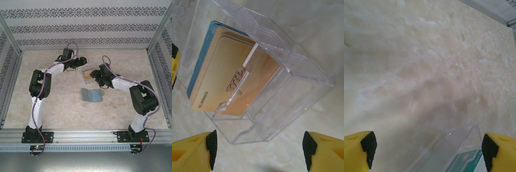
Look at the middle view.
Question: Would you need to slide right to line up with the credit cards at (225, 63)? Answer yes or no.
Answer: no

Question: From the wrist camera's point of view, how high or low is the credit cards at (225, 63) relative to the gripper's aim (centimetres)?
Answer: up 3.6 cm

